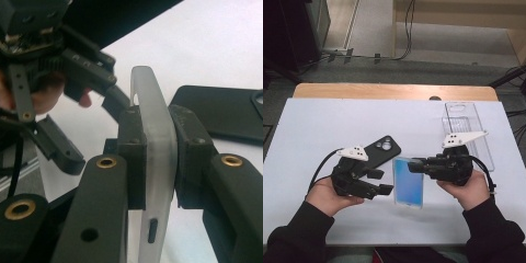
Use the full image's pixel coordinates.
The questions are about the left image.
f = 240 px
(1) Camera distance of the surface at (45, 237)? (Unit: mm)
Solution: Estimated at 57 mm.
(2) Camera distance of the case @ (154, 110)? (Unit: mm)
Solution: Estimated at 100 mm.
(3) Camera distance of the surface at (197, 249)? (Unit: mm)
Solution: Estimated at 209 mm.
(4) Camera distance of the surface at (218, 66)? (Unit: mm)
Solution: Estimated at 351 mm.
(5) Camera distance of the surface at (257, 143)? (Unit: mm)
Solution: Estimated at 251 mm.
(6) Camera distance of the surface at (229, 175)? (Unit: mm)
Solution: Estimated at 67 mm.
